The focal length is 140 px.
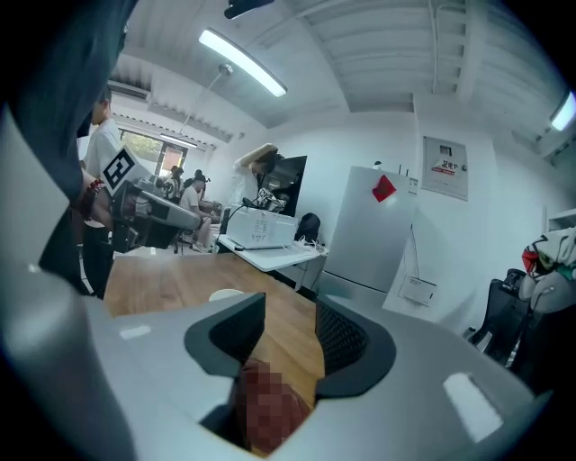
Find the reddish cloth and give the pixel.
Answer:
[265, 400]

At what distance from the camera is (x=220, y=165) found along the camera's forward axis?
13.058 feet

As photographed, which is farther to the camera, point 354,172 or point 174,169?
point 174,169

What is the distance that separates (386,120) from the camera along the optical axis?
1216 millimetres

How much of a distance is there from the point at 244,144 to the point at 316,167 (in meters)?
2.515

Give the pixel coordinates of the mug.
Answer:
(225,294)

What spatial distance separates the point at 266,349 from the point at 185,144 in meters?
6.121

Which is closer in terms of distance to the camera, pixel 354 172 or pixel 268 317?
pixel 268 317

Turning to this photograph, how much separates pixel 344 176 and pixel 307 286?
59.24 inches

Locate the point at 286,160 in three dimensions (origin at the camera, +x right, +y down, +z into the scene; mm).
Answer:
(-40, -838, 1597)

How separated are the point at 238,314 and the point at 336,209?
1691 millimetres

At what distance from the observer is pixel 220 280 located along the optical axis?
0.468m

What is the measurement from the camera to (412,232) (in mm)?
961

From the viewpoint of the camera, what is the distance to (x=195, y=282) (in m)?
0.404

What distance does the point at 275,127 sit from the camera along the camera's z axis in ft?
8.283

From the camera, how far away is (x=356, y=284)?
2.977ft

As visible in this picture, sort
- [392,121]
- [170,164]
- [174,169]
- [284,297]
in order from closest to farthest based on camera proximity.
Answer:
[284,297] < [392,121] < [174,169] < [170,164]

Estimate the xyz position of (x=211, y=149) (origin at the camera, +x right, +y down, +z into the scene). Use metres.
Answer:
(-3.062, -3.058, 4.482)

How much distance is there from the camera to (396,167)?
1.183m
